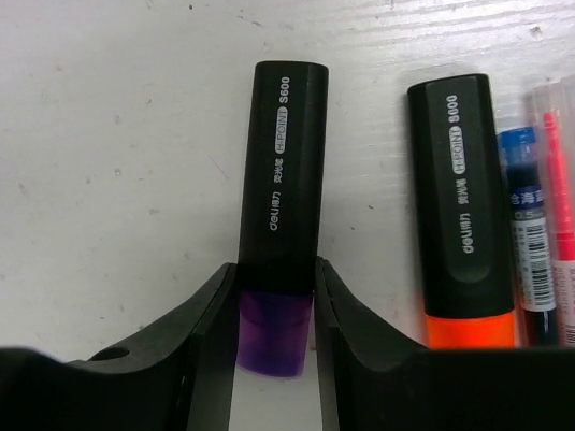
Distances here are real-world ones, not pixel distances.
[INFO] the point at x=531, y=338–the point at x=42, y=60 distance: 197mm
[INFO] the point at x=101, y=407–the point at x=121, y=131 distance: 128mm
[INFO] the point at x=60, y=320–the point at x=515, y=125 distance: 185mm
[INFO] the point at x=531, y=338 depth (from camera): 135mm
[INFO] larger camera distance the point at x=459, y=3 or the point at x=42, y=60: the point at x=42, y=60
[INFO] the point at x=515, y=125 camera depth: 130mm
